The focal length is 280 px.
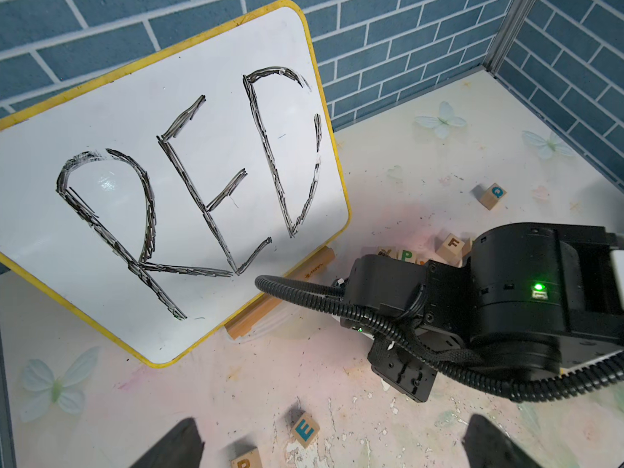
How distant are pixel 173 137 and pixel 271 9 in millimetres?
149

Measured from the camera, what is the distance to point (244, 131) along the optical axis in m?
0.324

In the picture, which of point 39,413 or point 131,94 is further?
point 39,413

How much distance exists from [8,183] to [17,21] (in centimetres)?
19.0

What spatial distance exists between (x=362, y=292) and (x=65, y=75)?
1.385 feet

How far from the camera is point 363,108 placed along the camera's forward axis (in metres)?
0.674

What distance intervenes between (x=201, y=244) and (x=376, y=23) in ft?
1.568

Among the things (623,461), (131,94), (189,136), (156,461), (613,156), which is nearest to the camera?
(156,461)

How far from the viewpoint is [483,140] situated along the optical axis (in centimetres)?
62.0

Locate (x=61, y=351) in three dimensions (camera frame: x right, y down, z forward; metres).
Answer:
(-0.376, 0.166, 0.441)

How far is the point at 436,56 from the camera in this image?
67.0 centimetres

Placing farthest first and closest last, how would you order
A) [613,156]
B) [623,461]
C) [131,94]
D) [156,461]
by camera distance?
[613,156], [623,461], [131,94], [156,461]

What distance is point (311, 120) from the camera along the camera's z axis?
1.186 ft

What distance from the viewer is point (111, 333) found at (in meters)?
0.324

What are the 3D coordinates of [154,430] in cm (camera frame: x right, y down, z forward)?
(-21.6, 25.5, 38.7)

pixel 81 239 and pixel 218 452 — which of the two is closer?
pixel 81 239

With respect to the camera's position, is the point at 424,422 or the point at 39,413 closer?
the point at 424,422

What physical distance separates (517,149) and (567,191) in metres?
0.129

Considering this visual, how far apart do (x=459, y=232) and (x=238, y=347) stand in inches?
16.98

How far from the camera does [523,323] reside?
0.142 meters

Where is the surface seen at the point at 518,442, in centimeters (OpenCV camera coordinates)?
(29.5, 27.7, 36.0)

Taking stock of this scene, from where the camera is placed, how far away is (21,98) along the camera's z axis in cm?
36.7

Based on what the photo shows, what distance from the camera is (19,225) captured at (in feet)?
0.830
